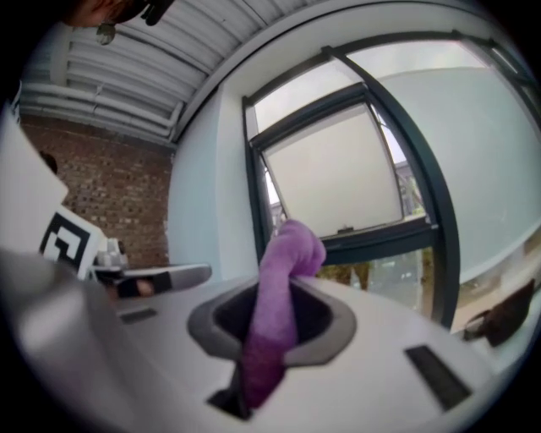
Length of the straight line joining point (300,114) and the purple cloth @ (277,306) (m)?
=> 0.854 m
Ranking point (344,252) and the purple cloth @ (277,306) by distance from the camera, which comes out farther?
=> Point (344,252)
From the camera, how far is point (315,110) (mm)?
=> 578 mm
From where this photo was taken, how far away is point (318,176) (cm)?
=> 76.9 cm
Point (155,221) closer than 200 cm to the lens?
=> Yes
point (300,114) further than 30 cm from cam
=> Yes
